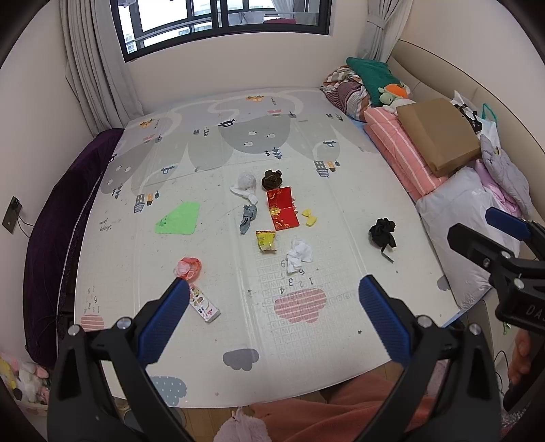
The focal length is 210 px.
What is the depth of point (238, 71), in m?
1.237
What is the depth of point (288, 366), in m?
0.494
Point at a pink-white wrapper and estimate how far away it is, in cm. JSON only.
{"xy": [188, 267], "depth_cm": 60.5}
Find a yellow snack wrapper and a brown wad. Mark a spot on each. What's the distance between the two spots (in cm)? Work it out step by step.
Yellow snack wrapper: pixel (266, 240), depth ≈ 68.4 cm
Brown wad: pixel (271, 180), depth ≈ 77.2 cm
Offset in the image plane ≈ 21.9 cm
Depth offset = 77.2 - 68.4 = 8.8 cm
Total distance = √(offset in the image plane² + depth offset²) = √(21.9² + 8.8²) = 23.6 cm
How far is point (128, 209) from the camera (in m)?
0.771
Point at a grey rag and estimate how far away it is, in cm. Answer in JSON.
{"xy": [248, 217], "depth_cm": 73.0}
